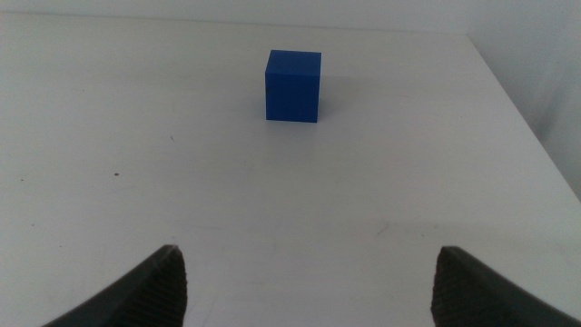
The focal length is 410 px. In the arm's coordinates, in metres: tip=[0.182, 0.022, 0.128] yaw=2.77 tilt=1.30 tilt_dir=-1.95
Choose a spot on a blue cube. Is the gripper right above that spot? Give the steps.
Blue cube: pixel (294, 85)
Going straight down, the gripper lands: below the image
Error right in the image ≈ -0.002 m
Error up in the image ≈ 0.277 m
Image right, in the arm's axes = (cos(yaw), sin(yaw)) = (cos(2.77), sin(2.77)) = (-0.932, 0.363)
Image up, in the arm's axes = (-sin(yaw), cos(yaw)) = (-0.363, -0.932)
Move = error right · image right + error up · image up = -0.002 · (-0.932, 0.363) + 0.277 · (-0.363, -0.932) = (-0.099, -0.259) m
Goal = tip + move = (0.182, 0.022) + (-0.099, -0.259) = (0.083, -0.237) m
Length of the move = √((-0.099)² + (-0.259)²) = 0.277 m
Lined up (within 0.02 m)? 0.277 ≥ 0.02, so no
